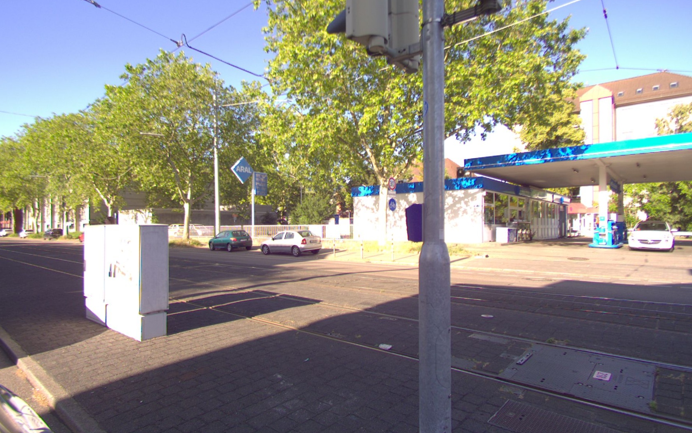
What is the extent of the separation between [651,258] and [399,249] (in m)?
10.5

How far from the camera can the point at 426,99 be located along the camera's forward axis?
1.89 m

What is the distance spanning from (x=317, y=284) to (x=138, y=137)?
90.1 feet

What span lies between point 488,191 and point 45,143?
1790 inches

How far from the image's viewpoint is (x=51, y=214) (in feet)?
237

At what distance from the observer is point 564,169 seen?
23.8 metres

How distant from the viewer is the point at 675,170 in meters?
24.7

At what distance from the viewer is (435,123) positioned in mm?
1926

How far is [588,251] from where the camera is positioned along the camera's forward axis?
1904 centimetres

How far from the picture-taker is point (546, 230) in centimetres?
3516

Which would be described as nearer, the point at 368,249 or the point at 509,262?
the point at 509,262

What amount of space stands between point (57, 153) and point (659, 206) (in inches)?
2405

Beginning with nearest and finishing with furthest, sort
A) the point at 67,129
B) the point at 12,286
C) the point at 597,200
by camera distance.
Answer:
the point at 12,286 → the point at 67,129 → the point at 597,200

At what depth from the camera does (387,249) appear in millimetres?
21103

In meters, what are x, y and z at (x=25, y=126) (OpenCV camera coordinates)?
(-50.26, -13.81, 58.93)

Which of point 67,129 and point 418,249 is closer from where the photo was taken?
point 418,249

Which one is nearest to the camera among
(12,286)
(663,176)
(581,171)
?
(12,286)

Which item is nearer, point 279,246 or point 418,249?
point 418,249

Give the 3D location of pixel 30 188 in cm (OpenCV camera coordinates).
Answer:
(-4831, -415, 5735)

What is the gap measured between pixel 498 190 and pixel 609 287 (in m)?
16.8

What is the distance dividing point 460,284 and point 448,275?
250cm

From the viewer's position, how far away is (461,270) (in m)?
14.2

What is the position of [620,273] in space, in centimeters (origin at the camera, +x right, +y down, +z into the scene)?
(870, 175, 1265)
